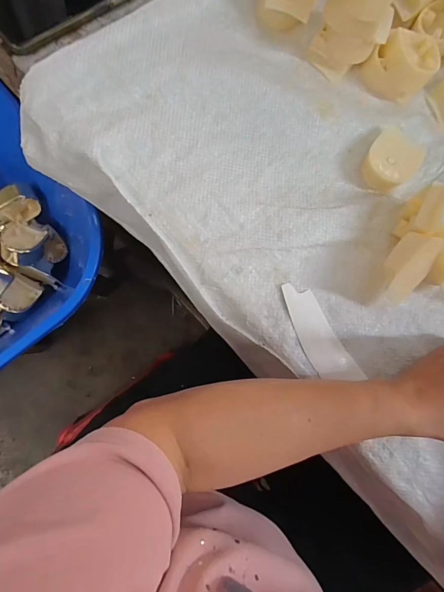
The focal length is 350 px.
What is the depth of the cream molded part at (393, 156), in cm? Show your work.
Opposite edges: (406, 137), (368, 188)
Physical span ≈ 6.3 cm
Span in pixels = √((406 - 368)² + (188 - 137)²) = 64 px
Depth = focal length · physical span / span in pixels = 350 · 6.3 / 64 = 34.5 cm
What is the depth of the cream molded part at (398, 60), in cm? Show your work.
Opposite edges: (429, 35), (375, 96)
Physical span ≈ 8.1 cm
Span in pixels = √((429 - 375)² + (96 - 35)²) = 81 px
Depth = focal length · physical span / span in pixels = 350 · 8.1 / 81 = 35.0 cm
